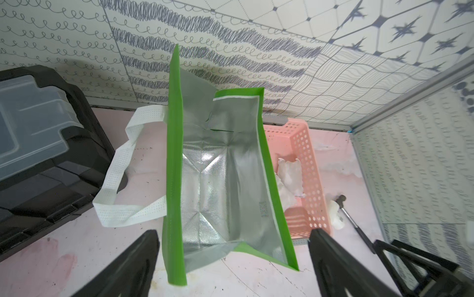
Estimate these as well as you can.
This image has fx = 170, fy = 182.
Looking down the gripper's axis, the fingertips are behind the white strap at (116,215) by 8.1 centimeters.
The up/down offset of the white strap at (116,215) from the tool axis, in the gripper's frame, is 7.5 centimeters down.
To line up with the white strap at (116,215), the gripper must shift left.
